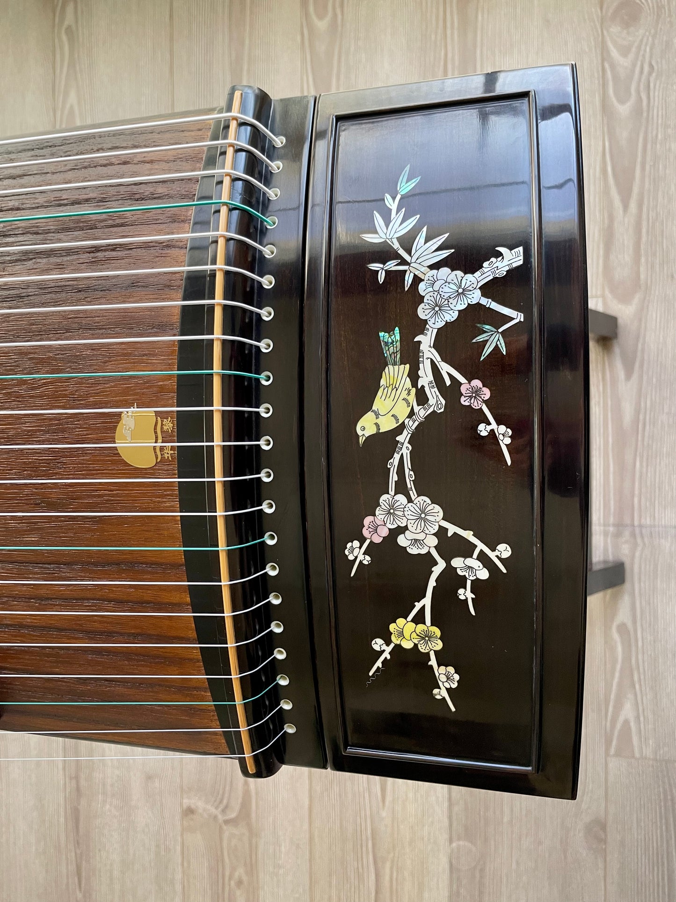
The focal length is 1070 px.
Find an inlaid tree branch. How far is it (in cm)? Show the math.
Location: (413, 414)
Endpoints: (417, 179), (435, 693)
Size in pixels = sqrt((435 - 417)^2 + (693 - 179)^2) = 514 px
True size ≈ 25.3 cm
Depth = focal length * true size / size in pixels = 1070 * 25.3 / 514 = 52.7 cm
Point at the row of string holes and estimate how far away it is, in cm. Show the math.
Location: (265, 444)
Endpoints: (283, 138), (287, 729)
Size in pixels = sqrt((287 - 283)^2 + (729 - 138)^2) = 591 px
True size ≈ 30.6 cm
Depth = focal length * true size / size in pixels = 1070 * 30.6 / 591 = 55.4 cm
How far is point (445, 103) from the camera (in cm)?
53.9
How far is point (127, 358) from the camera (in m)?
0.549
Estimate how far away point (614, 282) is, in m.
0.768
